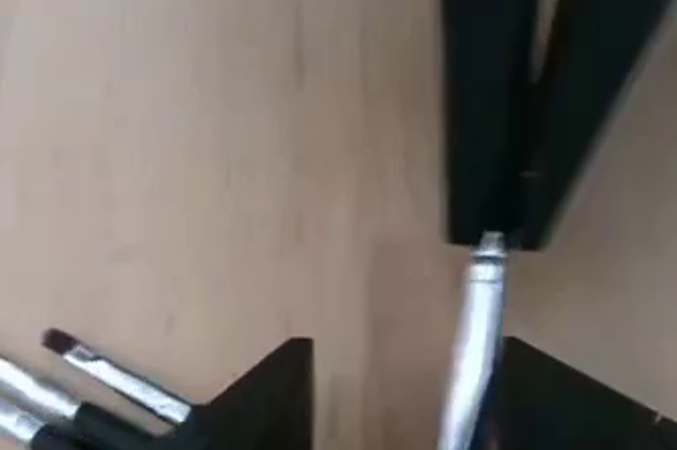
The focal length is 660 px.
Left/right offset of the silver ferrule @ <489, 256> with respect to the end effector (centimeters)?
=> right by 1.2
